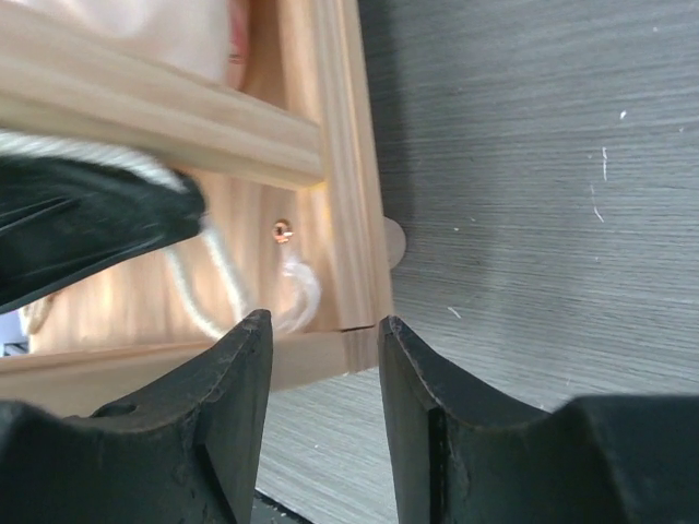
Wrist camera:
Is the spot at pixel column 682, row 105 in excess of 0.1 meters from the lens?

yep

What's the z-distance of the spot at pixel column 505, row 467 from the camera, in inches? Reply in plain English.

In this image, the depth of the spot at pixel column 505, row 467 is roughly 2.0 inches.

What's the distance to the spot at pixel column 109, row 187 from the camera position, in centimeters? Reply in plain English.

From the viewpoint of this photo, the spot at pixel column 109, row 187 is 13.7 centimeters away.

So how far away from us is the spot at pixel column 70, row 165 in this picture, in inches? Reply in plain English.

Looking through the camera, the spot at pixel column 70, row 165 is about 5.2 inches away.

